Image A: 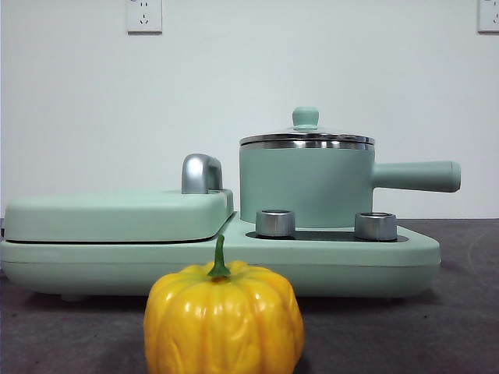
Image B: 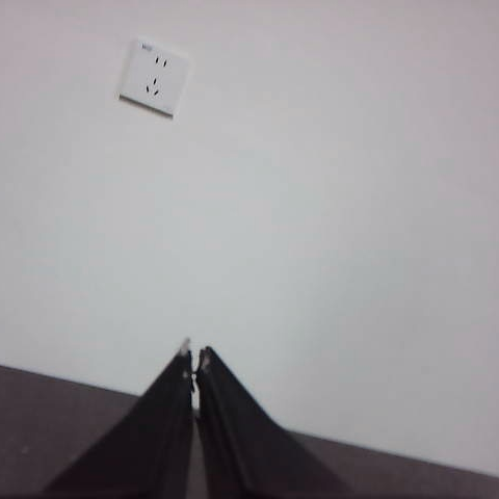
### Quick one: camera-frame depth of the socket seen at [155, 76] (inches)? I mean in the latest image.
Roughly 27.8 inches

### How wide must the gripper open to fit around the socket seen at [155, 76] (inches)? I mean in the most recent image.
Roughly 3.6 inches

